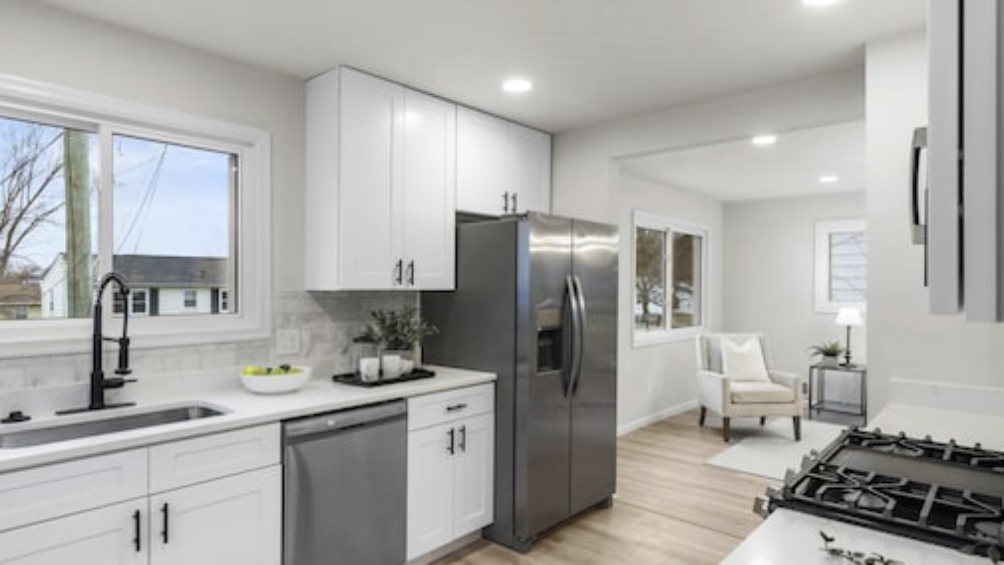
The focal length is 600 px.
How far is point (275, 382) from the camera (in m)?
2.643
